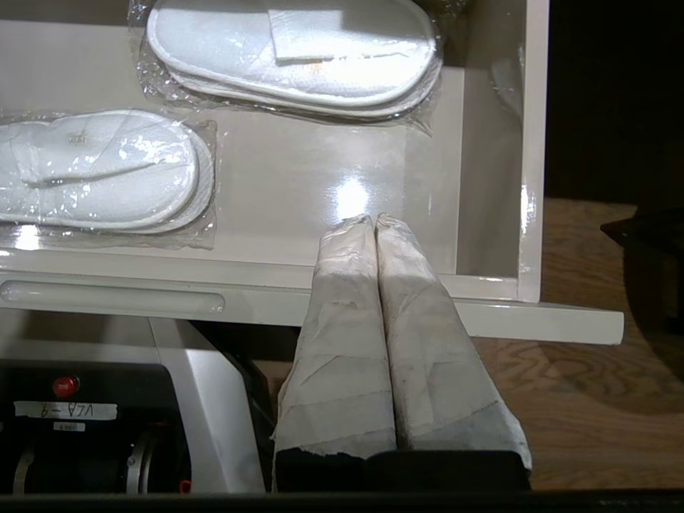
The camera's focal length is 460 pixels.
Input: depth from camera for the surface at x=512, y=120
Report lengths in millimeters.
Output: Approximately 322 millimeters.
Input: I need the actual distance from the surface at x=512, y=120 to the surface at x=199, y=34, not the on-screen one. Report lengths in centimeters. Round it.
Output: roughly 29 centimeters
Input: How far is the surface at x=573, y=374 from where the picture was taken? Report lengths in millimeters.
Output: The surface at x=573, y=374 sits about 835 millimeters away.
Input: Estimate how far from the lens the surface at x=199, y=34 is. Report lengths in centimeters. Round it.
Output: Approximately 42 centimeters.
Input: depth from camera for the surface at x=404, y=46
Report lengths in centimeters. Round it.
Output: The depth is 41 centimeters.
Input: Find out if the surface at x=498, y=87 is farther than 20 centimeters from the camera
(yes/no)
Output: Yes.
